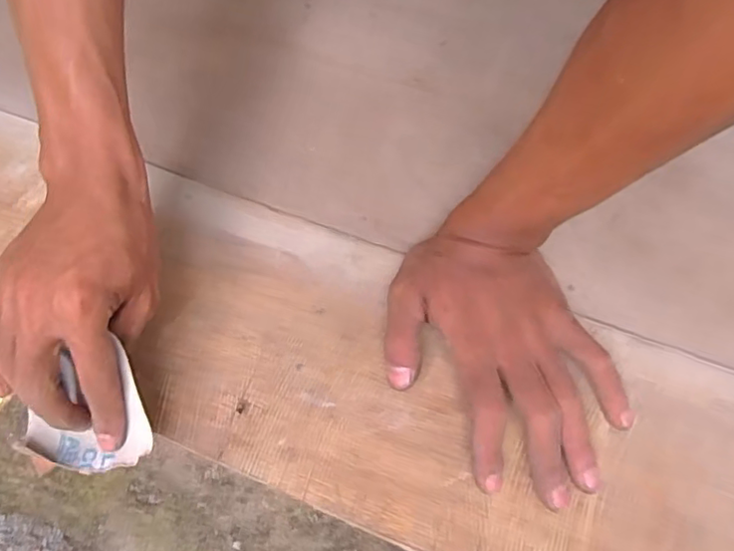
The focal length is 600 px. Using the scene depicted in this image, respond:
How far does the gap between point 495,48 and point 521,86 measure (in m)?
0.045

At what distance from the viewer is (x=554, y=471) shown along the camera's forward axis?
0.351 metres

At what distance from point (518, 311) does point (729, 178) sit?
0.694ft

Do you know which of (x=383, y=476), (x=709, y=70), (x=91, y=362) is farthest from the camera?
(x=383, y=476)

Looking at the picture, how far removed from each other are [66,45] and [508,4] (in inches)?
15.87

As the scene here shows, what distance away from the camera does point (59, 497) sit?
2.644ft

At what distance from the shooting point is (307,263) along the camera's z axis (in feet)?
1.330

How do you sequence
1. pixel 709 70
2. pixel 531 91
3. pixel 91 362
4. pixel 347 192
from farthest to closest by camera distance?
pixel 531 91 > pixel 347 192 > pixel 91 362 > pixel 709 70

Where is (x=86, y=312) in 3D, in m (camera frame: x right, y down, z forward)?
(-0.135, 0.018, 0.271)

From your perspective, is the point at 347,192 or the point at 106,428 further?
the point at 347,192

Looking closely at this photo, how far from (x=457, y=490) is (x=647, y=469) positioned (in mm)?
109

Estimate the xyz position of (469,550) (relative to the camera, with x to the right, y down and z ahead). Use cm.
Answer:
(5.1, 14.6, 34.0)

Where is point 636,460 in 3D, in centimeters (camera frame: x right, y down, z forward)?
(14.9, 10.5, 37.7)

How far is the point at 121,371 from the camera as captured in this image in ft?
0.982

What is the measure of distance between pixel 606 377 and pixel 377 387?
0.130 metres

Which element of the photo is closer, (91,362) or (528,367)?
(91,362)

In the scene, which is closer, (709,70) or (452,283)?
(709,70)

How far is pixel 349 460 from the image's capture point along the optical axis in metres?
0.353

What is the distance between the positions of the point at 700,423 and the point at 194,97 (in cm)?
39.7

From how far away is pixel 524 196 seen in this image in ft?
1.088

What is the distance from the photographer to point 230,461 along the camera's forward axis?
1.126 feet

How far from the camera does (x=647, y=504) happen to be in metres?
0.367

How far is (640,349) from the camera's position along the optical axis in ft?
1.334
